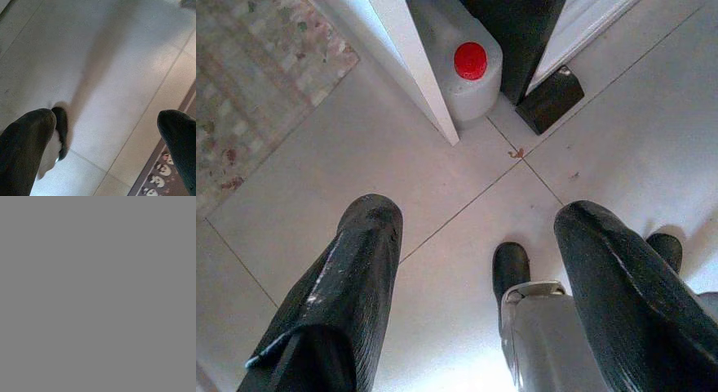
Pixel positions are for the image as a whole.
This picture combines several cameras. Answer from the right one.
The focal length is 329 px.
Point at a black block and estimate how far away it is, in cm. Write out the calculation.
Pixel: (548, 100)
Opposite edges: (526, 123), (577, 77)
Size in the image = sqrt((577 - 526)^2 + (123 - 77)^2) = 69 px
Actual size: about 12.5 cm
Distance from the camera = focal length * actual size / size in the image = 329 * 12.5 / 69 = 59.6 cm
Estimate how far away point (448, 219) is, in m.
0.660
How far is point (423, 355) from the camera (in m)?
0.660
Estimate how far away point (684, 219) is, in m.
0.620
